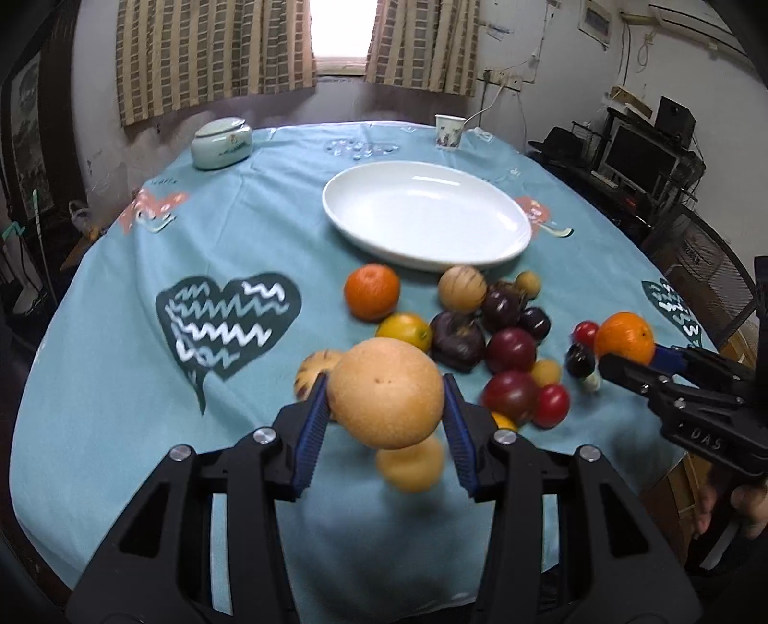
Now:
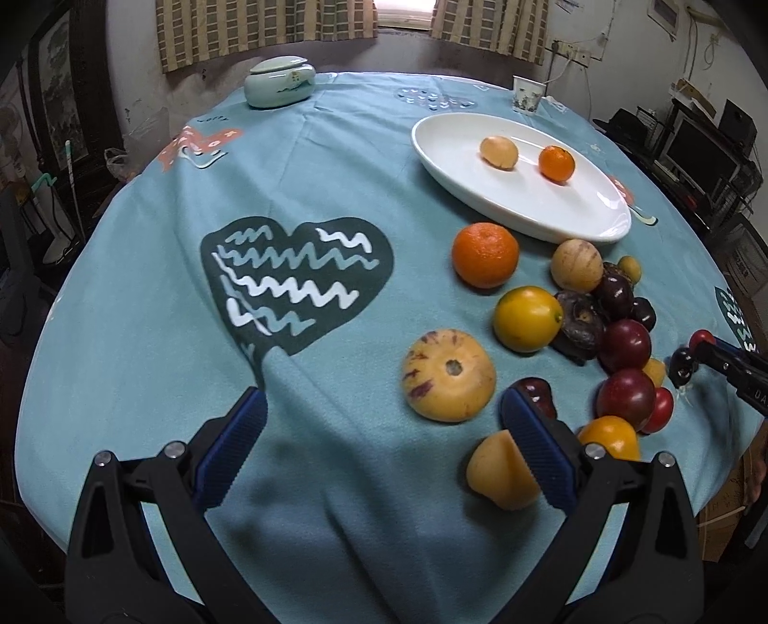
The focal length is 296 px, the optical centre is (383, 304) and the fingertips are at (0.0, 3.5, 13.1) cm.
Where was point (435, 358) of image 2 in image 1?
[311, 369]
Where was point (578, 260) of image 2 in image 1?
[457, 284]
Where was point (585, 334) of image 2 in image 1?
[460, 347]
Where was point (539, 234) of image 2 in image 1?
[427, 267]
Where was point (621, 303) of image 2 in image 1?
[502, 315]
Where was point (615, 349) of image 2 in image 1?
[495, 355]
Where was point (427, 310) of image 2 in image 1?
[323, 341]
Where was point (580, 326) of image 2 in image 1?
[455, 340]
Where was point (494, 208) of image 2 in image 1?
[384, 251]
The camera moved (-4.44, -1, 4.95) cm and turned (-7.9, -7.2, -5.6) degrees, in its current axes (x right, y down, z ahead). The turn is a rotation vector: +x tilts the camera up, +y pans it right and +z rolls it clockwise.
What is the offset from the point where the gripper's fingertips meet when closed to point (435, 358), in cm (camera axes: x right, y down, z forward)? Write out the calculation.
Match in image 1: (311, 369)
Lens distortion: small
With the camera's turn undone = (311, 369) rotated by (7.9, 7.2, 5.6) degrees = (347, 321)
Parallax in x = 347 - 435 = -88 px
Pixels from centre = 347 - 383 = -36 px
Depth = (focal length * move right - pixels from centre * move ahead) / parallax = (296 * (-4.44) - (-36) * 4.95) / (-88) = (-1314.24 - (-178.2)) / (-88) = -1136.04 / (-88) = 12.9 cm
Right of the camera = (x - centre x) * depth / focal length = (435 - 383) * 12.9 / 296 = 2.3 cm
Down from the camera = (y - centre y) * depth / focal length = (358 - 304) * 12.9 / 296 = 2.4 cm
From the fingertips = (right, down, depth) - fingertips = (2.3, 2.4, 12.9) - (0.0, 3.5, 13.1) = (2.3, -1.1, -0.2) cm
Would the fingertips close on that exact spot? maybe
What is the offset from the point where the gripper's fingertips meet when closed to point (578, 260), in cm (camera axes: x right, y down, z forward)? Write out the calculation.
Match in image 1: (457, 284)
Lens distortion: too large to triangulate
Depth by eye ≈ 17.2 cm
Right of the camera ≈ 13.6 cm
Down from the camera ≈ -3.1 cm
From the fingertips = (right, down, depth) - fingertips = (13.6, -3.1, 17.2) - (0.0, 3.5, 13.1) = (13.6, -6.6, 4.1) cm
Would the fingertips close on that exact spot? no
